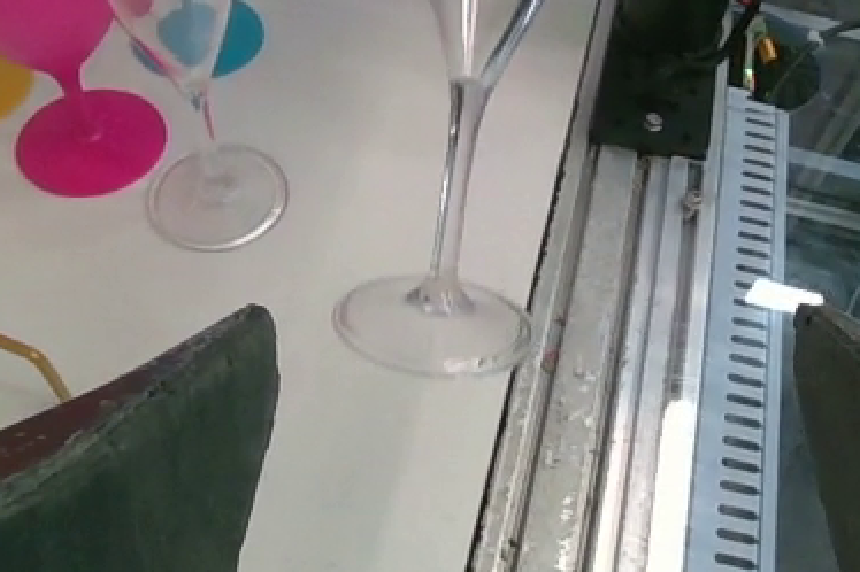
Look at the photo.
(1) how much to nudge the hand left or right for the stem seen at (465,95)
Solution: left: 2.1 centimetres
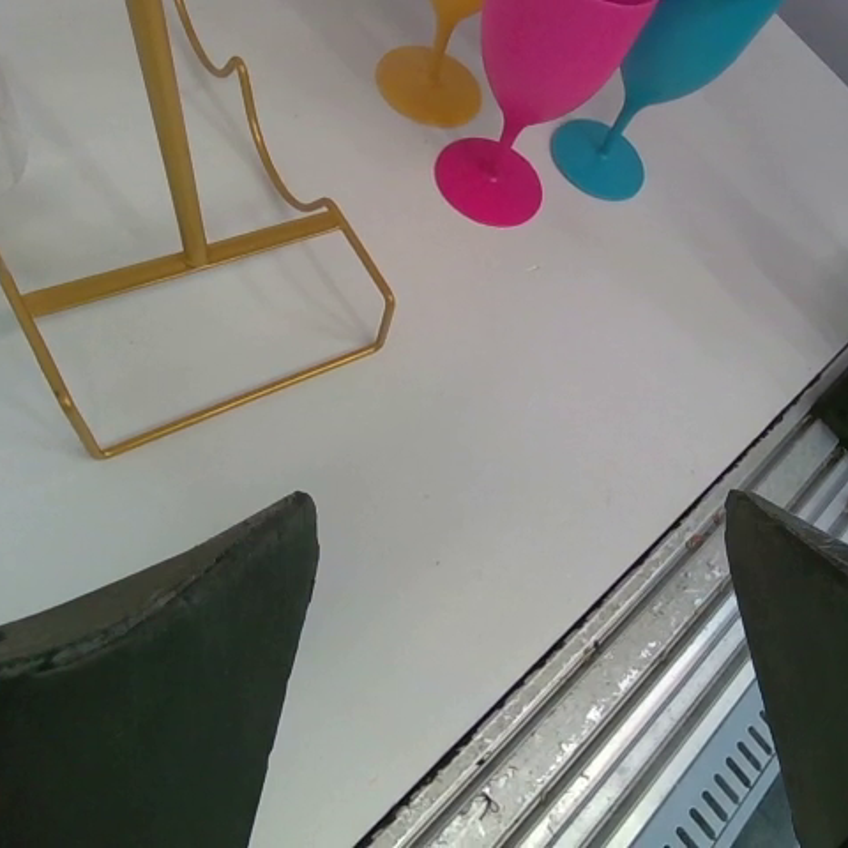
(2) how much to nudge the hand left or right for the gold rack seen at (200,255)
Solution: left: 14.7 centimetres
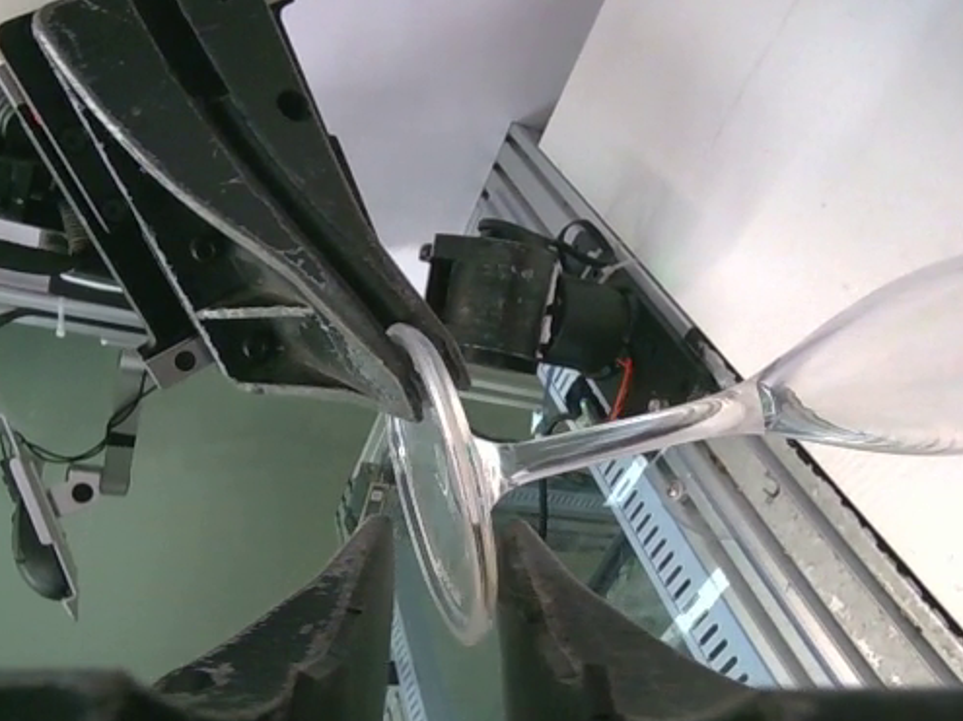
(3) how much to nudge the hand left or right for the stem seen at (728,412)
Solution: right: 6.8 centimetres
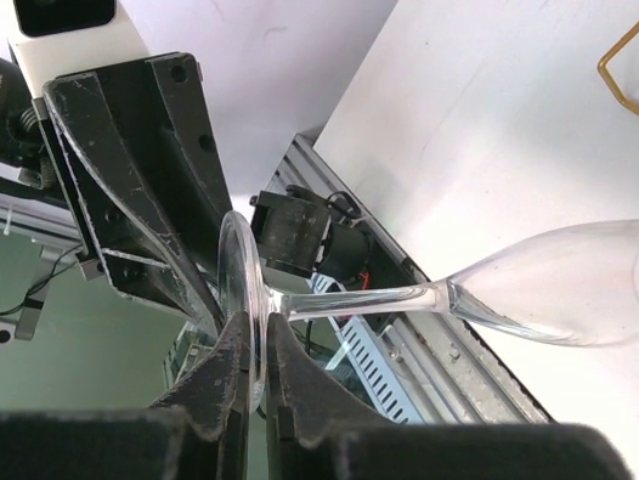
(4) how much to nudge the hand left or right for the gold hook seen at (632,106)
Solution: right: 27.6 centimetres
